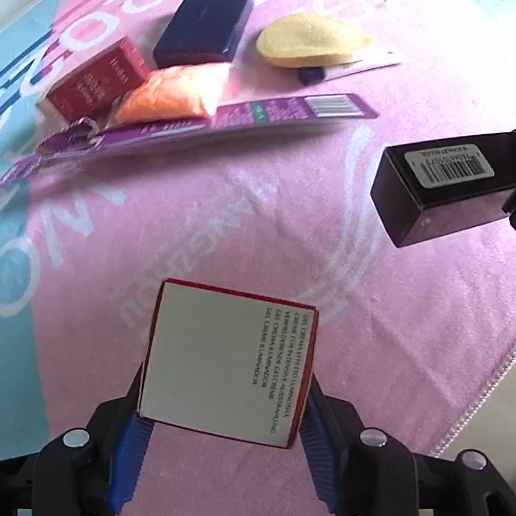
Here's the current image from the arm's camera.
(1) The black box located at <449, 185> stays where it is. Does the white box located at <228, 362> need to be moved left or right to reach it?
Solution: Right.
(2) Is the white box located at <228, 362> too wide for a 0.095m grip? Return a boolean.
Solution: False
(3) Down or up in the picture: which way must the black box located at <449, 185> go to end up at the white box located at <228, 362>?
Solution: Down.
